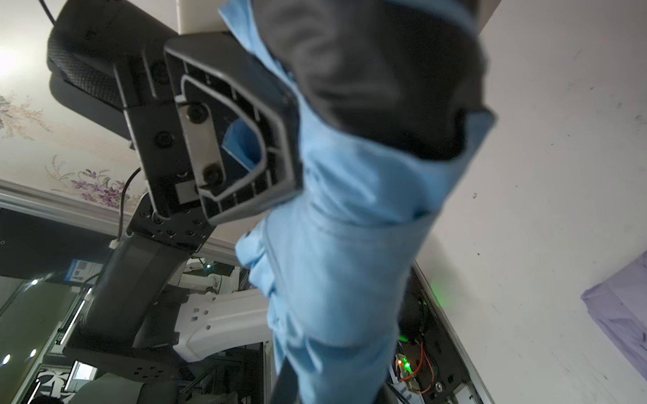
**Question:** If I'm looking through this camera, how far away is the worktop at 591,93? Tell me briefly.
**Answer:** From where the picture was taken, the worktop at 591,93 is about 32.3 centimeters away.

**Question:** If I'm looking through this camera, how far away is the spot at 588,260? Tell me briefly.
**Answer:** From where the picture was taken, the spot at 588,260 is about 29.1 centimeters away.

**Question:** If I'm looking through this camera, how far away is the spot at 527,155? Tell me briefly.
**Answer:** From where the picture was taken, the spot at 527,155 is about 36.8 centimeters away.

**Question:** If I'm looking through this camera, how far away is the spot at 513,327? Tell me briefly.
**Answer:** From where the picture was taken, the spot at 513,327 is about 33.5 centimeters away.

